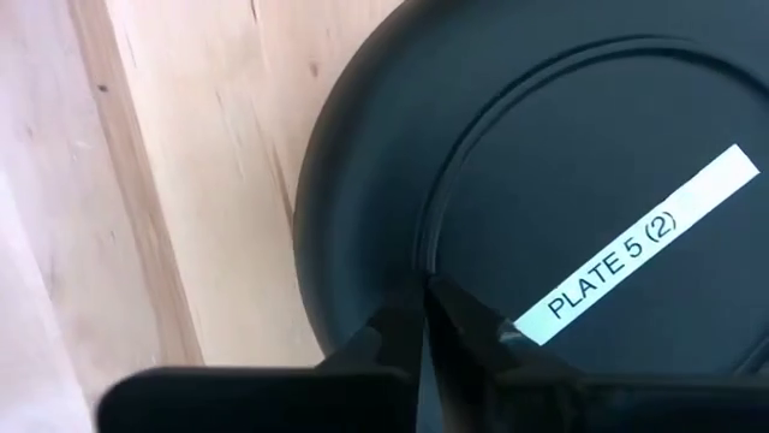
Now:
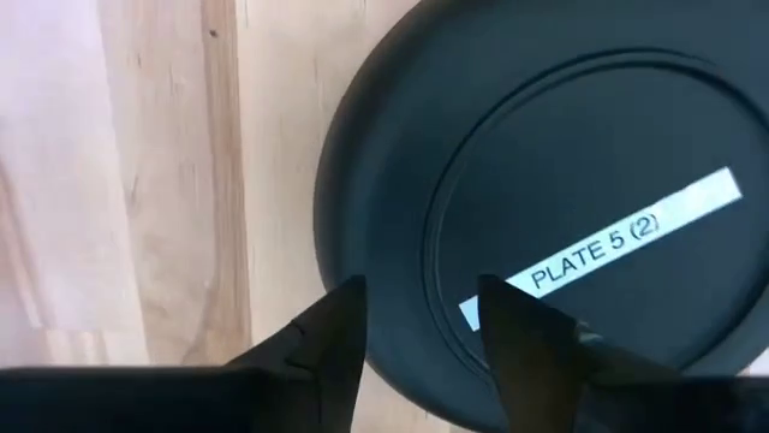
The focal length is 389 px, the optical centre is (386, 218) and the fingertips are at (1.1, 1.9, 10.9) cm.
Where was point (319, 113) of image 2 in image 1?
[235, 150]
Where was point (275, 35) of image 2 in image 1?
[168, 71]
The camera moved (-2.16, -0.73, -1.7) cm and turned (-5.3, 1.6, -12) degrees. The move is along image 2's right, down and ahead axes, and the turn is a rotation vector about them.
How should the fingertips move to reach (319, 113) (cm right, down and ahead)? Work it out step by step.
Same point in image 1: (235, 150)
Lens distortion: small
Corrected for the turn = (235, 150) rotated by (5.3, -1.6, 12) degrees = (241, 79)
Shift in x = 241 - 319 = -78 px
Pixels from centre = 241 - 386 = -145 px
Depth = (focal length × move right - pixels from centre × move ahead) / shift = (389 × (-2.16) - (-145) × (-1.7)) / (-78) = (-840.24 - 246.5) / (-78) = -1086.74 / (-78) = 13.9 cm
Right of the camera = (x - centre x) × depth / focal length = (319 - 386) × 13.9 / 389 = -2.4 cm
Down from the camera = (y - centre y) × depth / focal length = (113 - 218) × 13.9 / 389 = -3.8 cm
Offset = (right, down, depth) - fingertips = (-2.4, -3.8, 13.9) - (1.1, 1.9, 10.9) = (-3.5, -5.7, 3.0) cm
Between the fingers? no
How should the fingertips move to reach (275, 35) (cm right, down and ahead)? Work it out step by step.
Same point in image 1: (168, 71)
Lens distortion: small
Corrected for the turn = (168, 71) rotated by (5.3, -1.6, 12) degrees = (185, -21)
Shift in x = 185 - 275 = -90 px
Pixels from centre = 185 - 386 = -201 px
Depth = (focal length × move right - pixels from centre × move ahead) / shift = (389 × (-2.16) - (-201) × (-1.7)) / (-90) = (-840.24 - 341.7) / (-90) = -1181.94 / (-90) = 13.1 cm
Right of the camera = (x - centre x) × depth / focal length = (275 - 386) × 13.1 / 389 = -3.7 cm
Down from the camera = (y - centre y) × depth / focal length = (35 - 218) × 13.1 / 389 = -6.2 cm
Offset = (right, down, depth) - fingertips = (-3.7, -6.2, 13.1) - (1.1, 1.9, 10.9) = (-4.8, -8.1, 2.2) cm
Between the fingers? no
